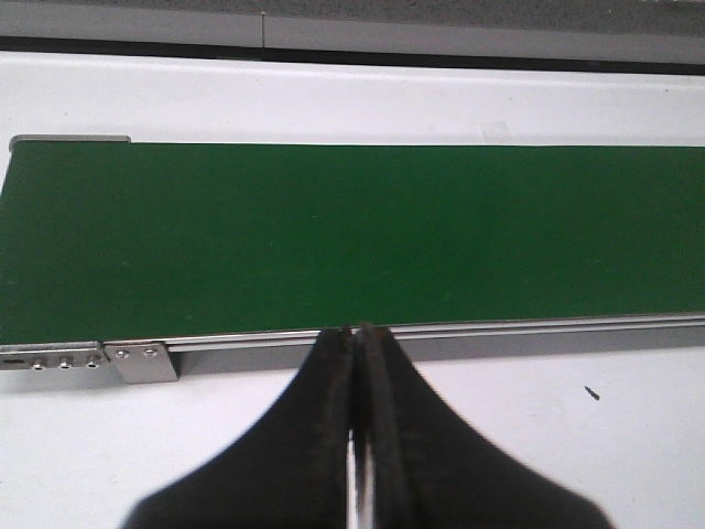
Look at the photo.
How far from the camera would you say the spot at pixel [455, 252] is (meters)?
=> 0.373
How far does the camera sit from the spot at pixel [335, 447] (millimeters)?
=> 74
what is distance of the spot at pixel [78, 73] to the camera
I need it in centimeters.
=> 50.0
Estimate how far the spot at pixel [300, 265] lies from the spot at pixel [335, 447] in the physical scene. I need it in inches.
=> 11.0
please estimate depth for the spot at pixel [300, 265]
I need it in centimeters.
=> 35.2
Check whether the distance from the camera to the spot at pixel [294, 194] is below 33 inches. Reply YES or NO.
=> YES
